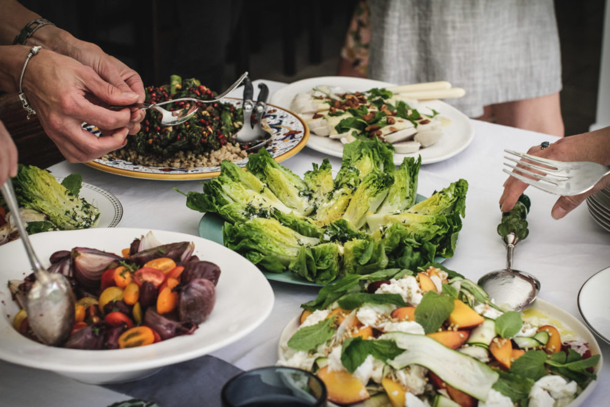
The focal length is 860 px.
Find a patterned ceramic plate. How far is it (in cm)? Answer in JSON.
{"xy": [279, 149], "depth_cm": 107.6}
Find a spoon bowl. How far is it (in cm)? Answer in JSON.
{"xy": [510, 282], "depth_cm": 80.4}
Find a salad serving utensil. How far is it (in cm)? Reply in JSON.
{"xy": [183, 111], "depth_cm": 103.5}
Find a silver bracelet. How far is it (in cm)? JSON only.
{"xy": [21, 82], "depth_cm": 92.8}
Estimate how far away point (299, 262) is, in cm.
81.7
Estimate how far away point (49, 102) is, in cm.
91.0
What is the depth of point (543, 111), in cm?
167.9
